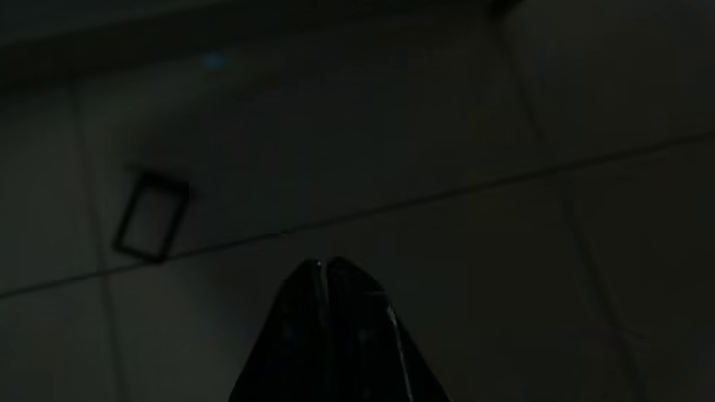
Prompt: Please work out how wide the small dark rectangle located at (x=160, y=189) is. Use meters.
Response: 0.070 meters

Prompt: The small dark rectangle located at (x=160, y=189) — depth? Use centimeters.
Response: 73.4 centimeters

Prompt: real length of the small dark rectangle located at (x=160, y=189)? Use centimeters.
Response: 11.0 centimeters

